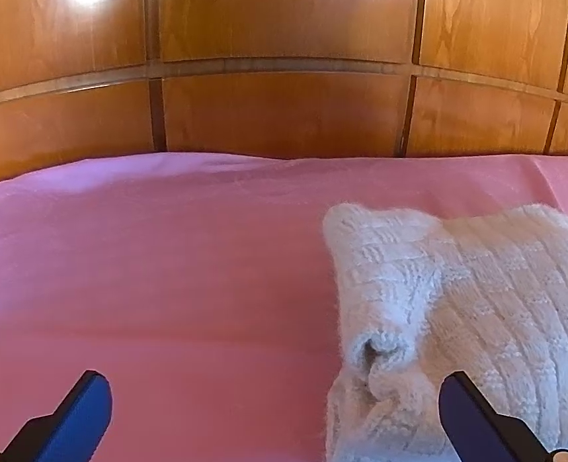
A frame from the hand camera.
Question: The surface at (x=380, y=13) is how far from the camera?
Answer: 56.1 centimeters

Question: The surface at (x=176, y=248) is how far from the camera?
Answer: 38.0 centimeters

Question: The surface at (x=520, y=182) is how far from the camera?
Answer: 56.0 centimeters

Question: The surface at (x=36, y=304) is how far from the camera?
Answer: 30.5 centimeters

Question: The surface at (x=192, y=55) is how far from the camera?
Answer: 53.1 centimeters

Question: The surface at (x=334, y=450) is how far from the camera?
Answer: 17.8 centimeters

